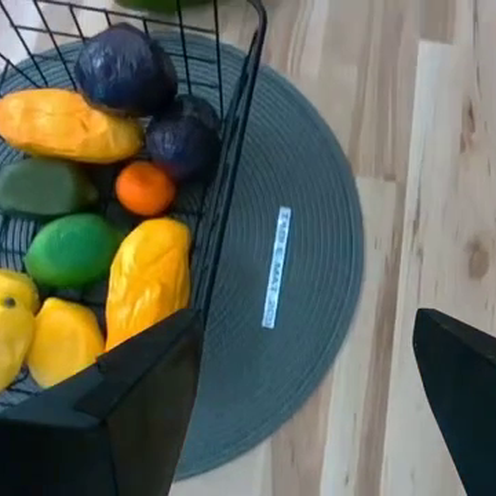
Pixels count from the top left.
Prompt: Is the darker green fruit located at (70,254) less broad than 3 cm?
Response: Nope

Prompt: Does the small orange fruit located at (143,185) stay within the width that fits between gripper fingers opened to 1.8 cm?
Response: Nope

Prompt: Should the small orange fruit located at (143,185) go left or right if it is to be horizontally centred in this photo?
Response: Right

